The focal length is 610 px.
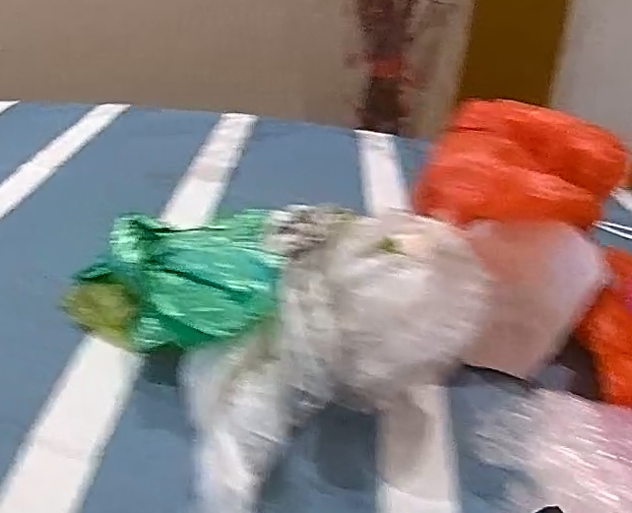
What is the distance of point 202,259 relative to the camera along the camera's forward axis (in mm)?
242

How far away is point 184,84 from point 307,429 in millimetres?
854

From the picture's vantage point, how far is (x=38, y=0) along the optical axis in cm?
89.6

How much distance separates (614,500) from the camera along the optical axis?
17.3 cm

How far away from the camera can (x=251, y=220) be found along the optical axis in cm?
27.1

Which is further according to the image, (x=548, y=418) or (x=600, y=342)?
(x=600, y=342)

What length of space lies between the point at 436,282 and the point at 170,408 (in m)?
0.11

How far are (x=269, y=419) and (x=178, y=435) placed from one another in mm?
41

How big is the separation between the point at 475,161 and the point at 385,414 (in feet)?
0.36

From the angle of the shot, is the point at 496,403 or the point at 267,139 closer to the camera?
the point at 496,403

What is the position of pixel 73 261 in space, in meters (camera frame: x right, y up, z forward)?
(-0.130, 0.000, 0.309)

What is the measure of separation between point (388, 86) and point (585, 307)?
44.5 centimetres

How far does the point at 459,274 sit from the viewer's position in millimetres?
261

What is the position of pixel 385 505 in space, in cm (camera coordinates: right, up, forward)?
(2.5, -8.5, 19.6)

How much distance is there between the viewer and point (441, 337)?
208 millimetres

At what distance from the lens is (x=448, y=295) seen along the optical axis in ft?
0.71

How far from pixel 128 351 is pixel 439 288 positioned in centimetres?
13.2

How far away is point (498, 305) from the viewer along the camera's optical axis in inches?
10.47

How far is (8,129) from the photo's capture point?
0.50 m

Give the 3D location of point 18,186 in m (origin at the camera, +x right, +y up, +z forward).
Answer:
(-0.206, 0.055, 0.389)

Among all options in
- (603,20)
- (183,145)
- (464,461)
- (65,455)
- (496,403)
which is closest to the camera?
(65,455)

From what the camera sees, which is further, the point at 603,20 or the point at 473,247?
the point at 603,20

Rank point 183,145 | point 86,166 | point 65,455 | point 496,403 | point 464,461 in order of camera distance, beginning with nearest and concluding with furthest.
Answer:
point 65,455 → point 464,461 → point 496,403 → point 86,166 → point 183,145
